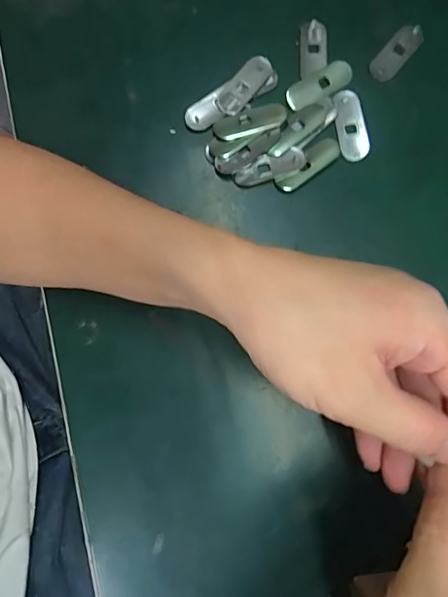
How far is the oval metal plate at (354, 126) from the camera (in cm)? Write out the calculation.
Edges: (342, 90), (358, 161)
True size ≈ 5.0 cm
Size in the image = √((358 − 342)² + (161 − 90)²) = 73 px
Focal length ≈ 430 px
Depth = focal length × true size / size in the image = 430 × 5.0 / 73 = 29.5 cm
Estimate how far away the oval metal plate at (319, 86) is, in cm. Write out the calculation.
Edges: (287, 103), (351, 68)
True size ≈ 5.1 cm
Size in the image = √((351 − 287)² + (103 − 68)²) = 73 px
Depth = focal length × true size / size in the image = 430 × 5.1 / 73 = 30.0 cm
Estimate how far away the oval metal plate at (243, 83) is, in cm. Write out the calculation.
Edges: (216, 105), (272, 66)
True size ≈ 4.7 cm
Size in the image = √((272 − 216)² + (105 − 66)²) = 68 px
Depth = focal length × true size / size in the image = 430 × 4.7 / 68 = 29.7 cm
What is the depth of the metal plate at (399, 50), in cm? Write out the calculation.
Edges: (419, 25), (374, 79)
True size ≈ 5.0 cm
Size in the image = √((419 − 374)² + (79 − 25)²) = 70 px
Depth = focal length × true size / size in the image = 430 × 5.0 / 70 = 30.7 cm
